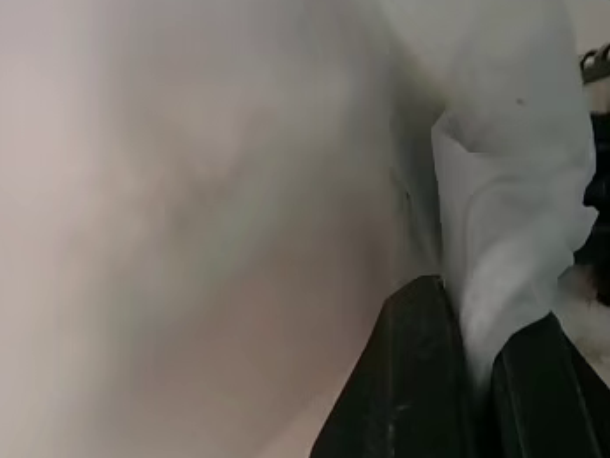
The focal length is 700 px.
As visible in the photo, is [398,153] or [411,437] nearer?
[411,437]

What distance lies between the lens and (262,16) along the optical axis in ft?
0.31

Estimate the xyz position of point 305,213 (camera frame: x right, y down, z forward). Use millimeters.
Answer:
(0, -2, 97)

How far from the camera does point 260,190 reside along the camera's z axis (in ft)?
0.31

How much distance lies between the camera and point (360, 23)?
95mm

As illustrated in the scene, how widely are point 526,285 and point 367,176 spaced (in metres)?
0.03

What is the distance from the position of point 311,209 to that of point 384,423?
41 millimetres

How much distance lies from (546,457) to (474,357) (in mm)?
14

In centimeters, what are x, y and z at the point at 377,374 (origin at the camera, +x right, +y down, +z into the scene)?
(0.7, 1.4, 6.7)

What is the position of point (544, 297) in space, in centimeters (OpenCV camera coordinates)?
(2.7, 0.8, 7.6)

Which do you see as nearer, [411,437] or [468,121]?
[411,437]

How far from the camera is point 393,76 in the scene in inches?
3.79

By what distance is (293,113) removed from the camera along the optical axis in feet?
0.32

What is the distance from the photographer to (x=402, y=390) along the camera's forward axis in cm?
6.4

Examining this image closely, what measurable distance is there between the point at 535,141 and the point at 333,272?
33mm

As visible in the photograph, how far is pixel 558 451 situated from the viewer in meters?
0.06

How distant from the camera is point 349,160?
98mm

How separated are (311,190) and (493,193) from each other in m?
0.03

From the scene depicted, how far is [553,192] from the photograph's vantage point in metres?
0.09
